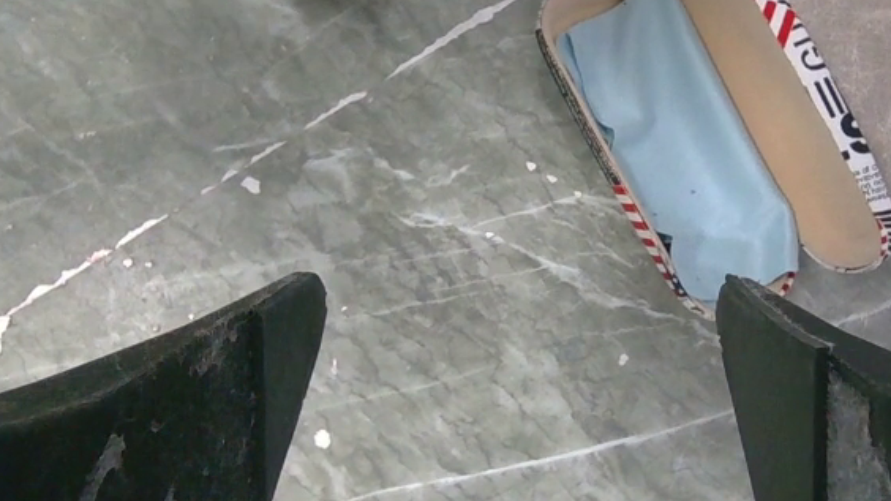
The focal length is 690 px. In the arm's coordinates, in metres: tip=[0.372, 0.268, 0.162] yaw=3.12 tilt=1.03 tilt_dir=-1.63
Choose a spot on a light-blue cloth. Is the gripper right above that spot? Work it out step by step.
Light-blue cloth: at (634, 52)
Spot straight below the gripper: (518, 304)
Error right in the picture ≈ 0.050 m
Error up in the picture ≈ 0.106 m
Picture right, in the arm's axes = (cos(yaw), sin(yaw)) = (cos(3.12), sin(3.12)) = (-1.000, 0.022)
Picture up, in the arm's axes = (-sin(yaw), cos(yaw)) = (-0.022, -1.000)
Move = error right × picture right + error up × picture up = 0.050 × (-1.000, 0.022) + 0.106 × (-0.022, -1.000) = (-0.052, -0.105) m
Goal = tip + move = (0.372, 0.268) + (-0.052, -0.105) = (0.320, 0.163) m
Distance to move = √((-0.052)² + (-0.105)²) = 0.117 m
Lined up (within 0.02 m)? 0.117 ≥ 0.02, so no
